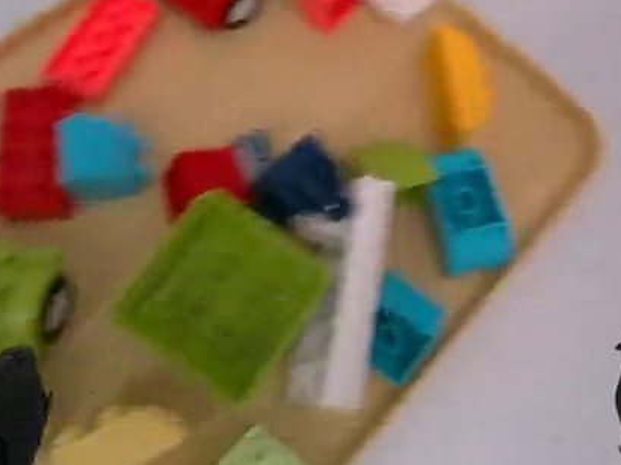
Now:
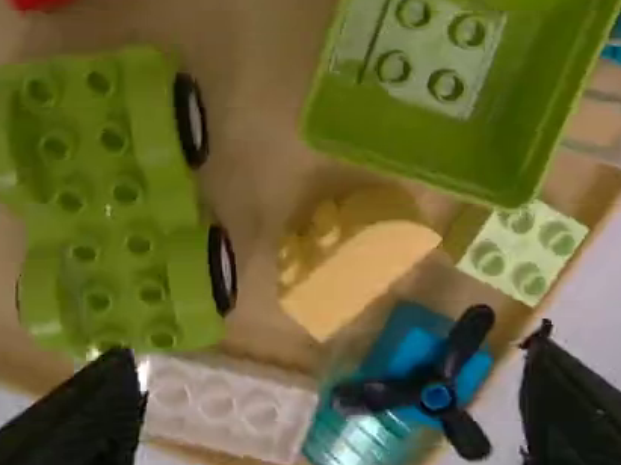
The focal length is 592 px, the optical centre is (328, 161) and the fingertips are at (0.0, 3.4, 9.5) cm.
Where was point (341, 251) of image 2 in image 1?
[111, 424]
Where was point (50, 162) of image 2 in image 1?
out of view
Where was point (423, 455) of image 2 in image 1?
out of view
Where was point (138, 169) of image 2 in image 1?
[1, 325]
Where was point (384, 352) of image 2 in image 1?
out of view
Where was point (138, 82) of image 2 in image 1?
[33, 268]
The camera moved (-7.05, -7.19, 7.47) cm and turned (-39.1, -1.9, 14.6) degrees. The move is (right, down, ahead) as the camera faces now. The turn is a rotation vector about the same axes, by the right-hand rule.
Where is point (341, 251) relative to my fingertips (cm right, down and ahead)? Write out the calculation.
Match in image 1: (111, 424)
Lens distortion: small
Corrected for the turn = (111, 424) rotated by (39.1, 1.9, -14.6) degrees = (166, 45)
Disparity in y = 45 - 251 = -206 px
Pixels from centre = 45 - 161 = -116 px
Depth = (focal length · move down - pixels from centre · move ahead) / disparity = (592 · (-7.19) - (-116) · 7.47) / (-206) = (-4256.48 - (-866.52)) / (-206) = -3389.96 / (-206) = 16.5 cm
Right of the camera = (x - centre x) · depth / focal length = (341 - 328) · 16.5 / 592 = 0.4 cm
Down from the camera = (y - centre y) · depth / focal length = (251 - 161) · 16.5 / 592 = 2.5 cm
From the fingertips = (right, down, depth) - fingertips = (0.4, 2.5, 16.5) - (0.0, 3.4, 9.5) = (0.4, -0.9, 7.0) cm
Between the fingers? no
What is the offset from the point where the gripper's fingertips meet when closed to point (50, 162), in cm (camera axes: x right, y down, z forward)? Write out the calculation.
Match in image 1: out of view, so can't triangulate
Depth by eye ≈ 16.5 cm
Right of the camera = (x - centre x) · depth / focal length = (50 - 328) · 16.5 / 592 = -7.7 cm
Down from the camera = (y - centre y) · depth / focal length = (162 - 161) · 16.5 / 592 = 0.0 cm
From the fingertips = (right, down, depth) - fingertips = (-7.7, 0.0, 16.5) - (0.0, 3.4, 9.5) = (-7.7, -3.4, 7.0) cm
Between the fingers? no
